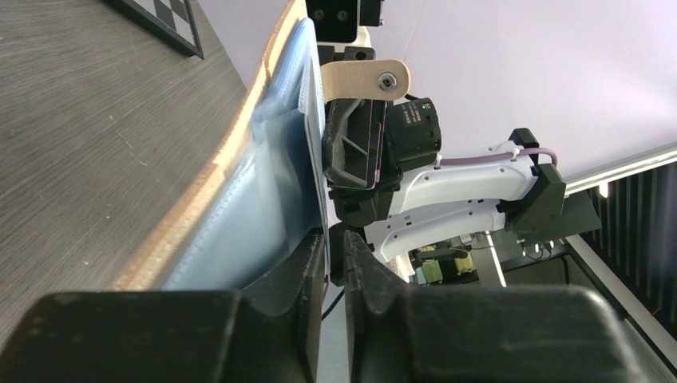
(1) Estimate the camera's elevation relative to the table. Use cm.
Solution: 24.7 cm
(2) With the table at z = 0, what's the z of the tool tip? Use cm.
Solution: 20.5 cm
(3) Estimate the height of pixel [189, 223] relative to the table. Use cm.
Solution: 20.2 cm
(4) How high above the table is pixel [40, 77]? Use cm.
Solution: 0.0 cm
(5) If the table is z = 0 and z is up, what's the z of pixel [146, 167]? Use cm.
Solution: 0.0 cm
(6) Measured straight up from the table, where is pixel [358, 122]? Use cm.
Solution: 22.3 cm
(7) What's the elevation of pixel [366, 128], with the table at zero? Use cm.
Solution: 22.7 cm
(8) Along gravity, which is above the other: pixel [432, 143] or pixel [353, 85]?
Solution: Pixel [432, 143]
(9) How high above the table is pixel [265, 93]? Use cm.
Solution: 21.6 cm
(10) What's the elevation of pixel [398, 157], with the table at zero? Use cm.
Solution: 23.8 cm
